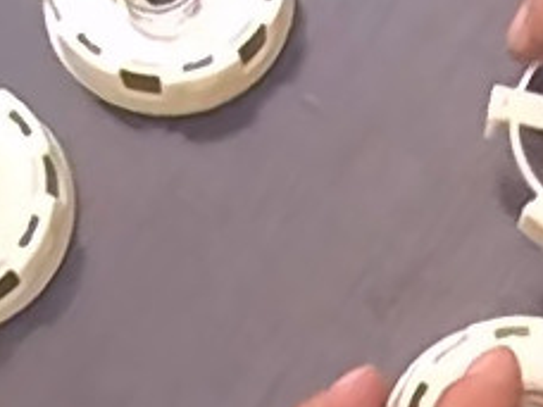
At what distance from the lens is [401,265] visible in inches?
13.59

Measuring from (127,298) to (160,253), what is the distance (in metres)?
0.015

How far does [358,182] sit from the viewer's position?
351 mm

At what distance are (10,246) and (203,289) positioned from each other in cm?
5.1

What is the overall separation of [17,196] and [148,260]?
3.8 centimetres

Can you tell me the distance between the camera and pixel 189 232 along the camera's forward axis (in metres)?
0.349

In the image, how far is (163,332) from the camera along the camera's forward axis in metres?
0.342

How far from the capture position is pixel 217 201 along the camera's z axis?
35.1cm

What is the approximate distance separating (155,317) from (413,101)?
0.091m

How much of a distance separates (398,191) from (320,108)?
0.031 meters

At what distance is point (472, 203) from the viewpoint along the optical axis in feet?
1.141

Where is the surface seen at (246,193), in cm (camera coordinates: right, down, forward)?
(-0.7, -0.3, 35.2)

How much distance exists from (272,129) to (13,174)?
70 mm

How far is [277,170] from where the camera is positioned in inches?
13.89

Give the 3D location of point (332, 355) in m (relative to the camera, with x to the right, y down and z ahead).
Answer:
(0.016, 0.039, 0.339)

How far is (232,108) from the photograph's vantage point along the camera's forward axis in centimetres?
35.9

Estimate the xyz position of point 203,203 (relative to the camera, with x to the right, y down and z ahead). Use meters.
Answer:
(-0.018, 0.000, 0.351)

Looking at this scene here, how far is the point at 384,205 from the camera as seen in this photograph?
13.75 inches
